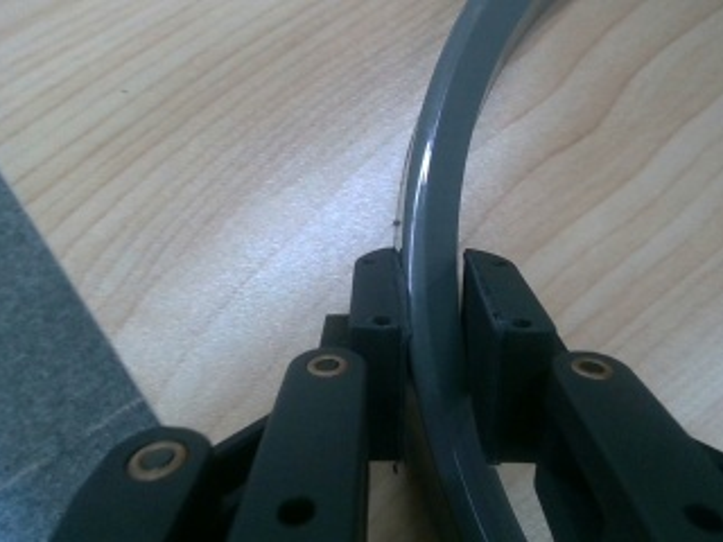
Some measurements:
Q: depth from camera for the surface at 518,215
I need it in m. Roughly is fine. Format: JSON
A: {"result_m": 0.12}
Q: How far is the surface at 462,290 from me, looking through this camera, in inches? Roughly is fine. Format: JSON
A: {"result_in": 4}
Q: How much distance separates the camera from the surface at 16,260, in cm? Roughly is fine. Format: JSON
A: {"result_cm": 12}
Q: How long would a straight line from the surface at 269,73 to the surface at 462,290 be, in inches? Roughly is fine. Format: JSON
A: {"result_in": 3}
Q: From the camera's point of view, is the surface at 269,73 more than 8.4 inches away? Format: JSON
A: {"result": false}
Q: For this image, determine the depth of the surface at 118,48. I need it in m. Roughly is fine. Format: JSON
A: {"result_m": 0.13}
